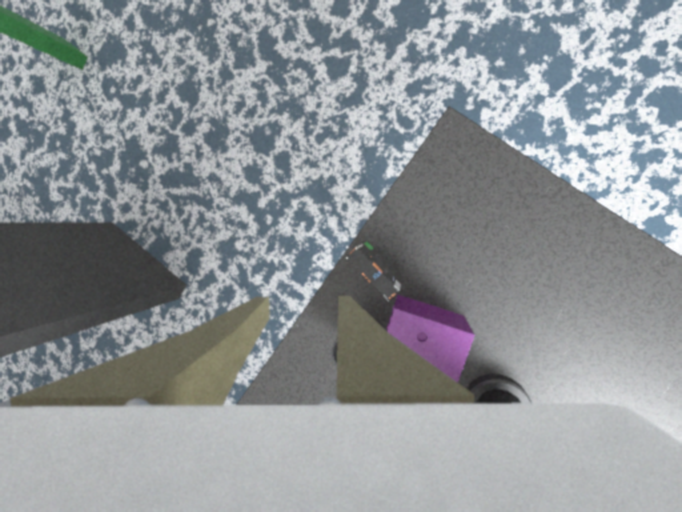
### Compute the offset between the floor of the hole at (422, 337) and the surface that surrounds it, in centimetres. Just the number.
0.7

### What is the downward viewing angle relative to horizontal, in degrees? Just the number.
75

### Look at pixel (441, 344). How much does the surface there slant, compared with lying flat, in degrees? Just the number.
0

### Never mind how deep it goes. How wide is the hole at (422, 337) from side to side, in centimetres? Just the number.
1.3

